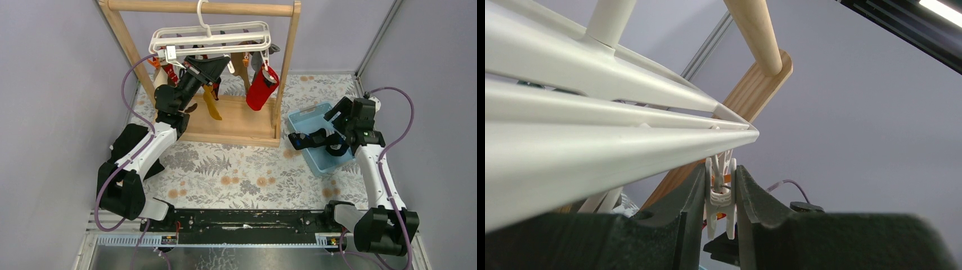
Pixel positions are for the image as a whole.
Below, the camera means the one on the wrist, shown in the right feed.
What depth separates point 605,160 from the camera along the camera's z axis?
72mm

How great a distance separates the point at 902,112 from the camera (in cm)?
69.5

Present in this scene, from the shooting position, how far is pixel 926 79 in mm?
686

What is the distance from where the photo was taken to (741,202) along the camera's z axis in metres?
0.087

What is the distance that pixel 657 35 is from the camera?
24.20 inches

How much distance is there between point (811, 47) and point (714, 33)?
316 millimetres

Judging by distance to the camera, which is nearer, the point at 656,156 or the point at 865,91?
the point at 656,156

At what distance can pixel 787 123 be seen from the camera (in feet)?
2.543

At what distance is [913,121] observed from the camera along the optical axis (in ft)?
2.253

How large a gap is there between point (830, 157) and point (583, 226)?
782 mm

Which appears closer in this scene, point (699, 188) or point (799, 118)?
point (699, 188)

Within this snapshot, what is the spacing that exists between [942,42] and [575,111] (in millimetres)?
947

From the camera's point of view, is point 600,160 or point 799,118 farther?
point 799,118

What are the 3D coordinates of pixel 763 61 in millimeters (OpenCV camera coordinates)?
(43, -82, 262)

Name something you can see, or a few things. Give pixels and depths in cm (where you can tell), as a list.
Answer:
- hanger [598,141]
- clip [721,199]: 13.4 cm

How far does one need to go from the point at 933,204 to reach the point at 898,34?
508 millimetres

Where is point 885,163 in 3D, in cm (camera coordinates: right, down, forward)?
(46.7, 7.5, 69.7)

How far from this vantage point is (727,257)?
0.471m
